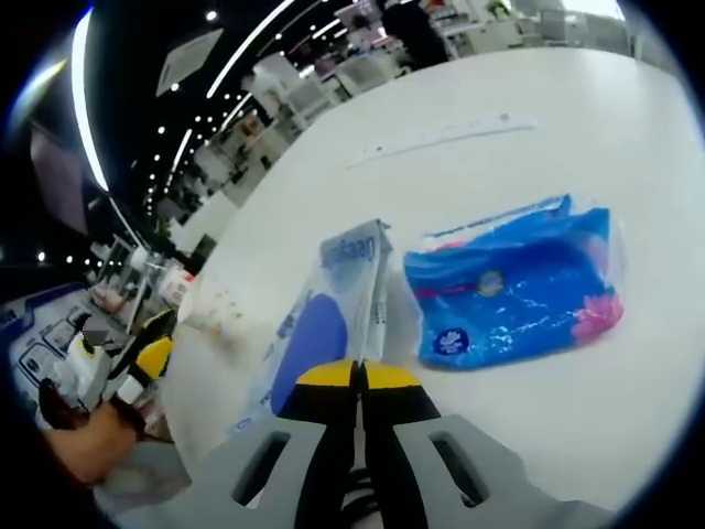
- does the spot at [510, 146] exceed 30 cm in distance from the camera
Reply YES or NO.
- NO
- depth check: the spot at [194, 281] vs the spot at [554, 244], which is farther
- From the camera's viewpoint, the farther of the spot at [194, 281] and the spot at [554, 244] is the spot at [194, 281].
- Which of the spot at [508, 108] or the spot at [267, 106] is the shorter distance from the camera?
- In the comparison between the spot at [508, 108] and the spot at [267, 106], the closer to the camera is the spot at [508, 108].
- From where this photo was taken, how far away is the spot at [275, 337]?
- As far as I can tell, the spot at [275, 337] is 21.4 cm from the camera.
- Range to the spot at [458, 384]?
- From the lens, the spot at [458, 384] is about 11.2 cm away.
